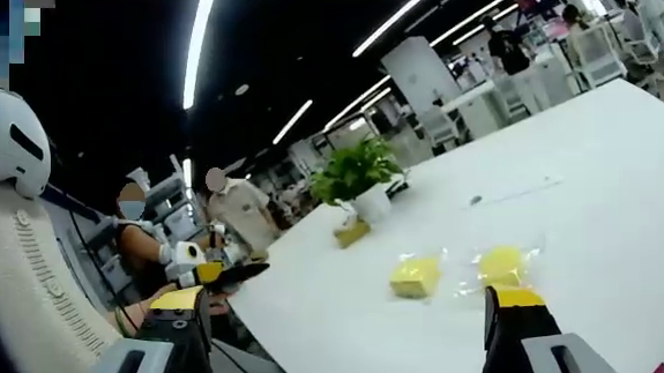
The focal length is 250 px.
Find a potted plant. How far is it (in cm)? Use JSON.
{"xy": [352, 176], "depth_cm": 87.7}
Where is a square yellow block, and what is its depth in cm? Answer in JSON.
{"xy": [415, 280], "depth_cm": 42.0}
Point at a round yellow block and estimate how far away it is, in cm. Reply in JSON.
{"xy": [501, 263], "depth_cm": 30.7}
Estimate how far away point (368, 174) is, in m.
0.892
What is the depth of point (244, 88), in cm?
337.5
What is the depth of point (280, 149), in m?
6.028
